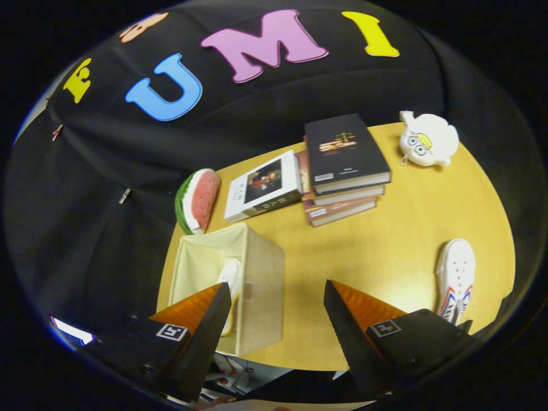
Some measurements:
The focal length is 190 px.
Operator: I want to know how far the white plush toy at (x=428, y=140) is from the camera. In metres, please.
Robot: 0.322 metres.
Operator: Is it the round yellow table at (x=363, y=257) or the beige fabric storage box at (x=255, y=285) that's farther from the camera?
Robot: The round yellow table.
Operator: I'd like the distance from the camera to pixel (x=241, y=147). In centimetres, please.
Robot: 83.9 centimetres.
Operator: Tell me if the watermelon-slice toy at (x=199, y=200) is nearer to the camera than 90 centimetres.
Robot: Yes.
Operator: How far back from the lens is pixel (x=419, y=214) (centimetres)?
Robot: 33.3 centimetres.
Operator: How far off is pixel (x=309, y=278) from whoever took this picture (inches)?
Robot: 15.0 inches.
